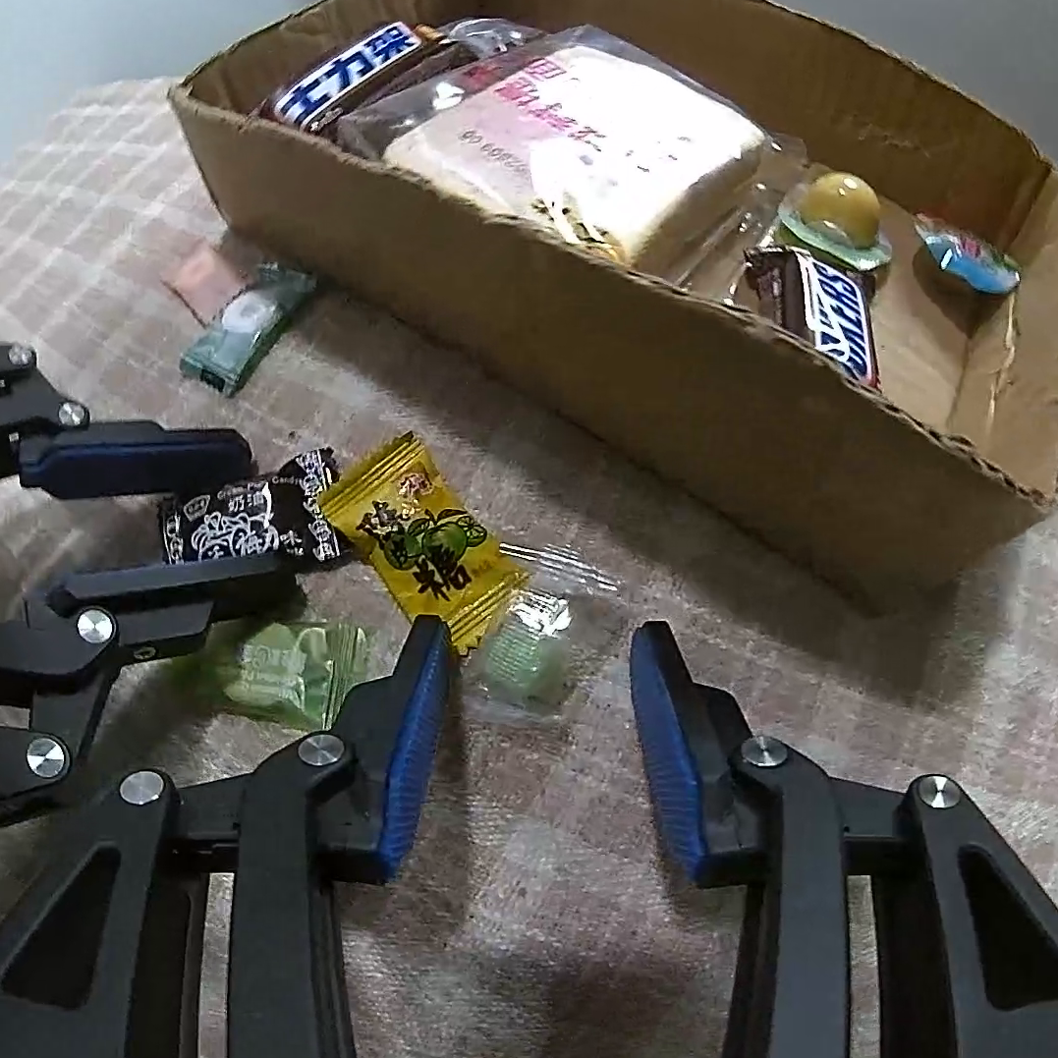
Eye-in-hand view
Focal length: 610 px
Does the part of the box seen at <893, 488> lie within pixel columns width / 2 to width?
yes
To move the green packet seen at <293, 675> toward the frame edge it is already nearest, should the wrist yaw left or right?
right
Would a person facing the camera need to reach to their right to get the green packet seen at <293, 675>?
yes
Would a gripper starting at the left edge of the image have more or less risk of hitting the box seen at <893, 488> than one at the right edge?
less
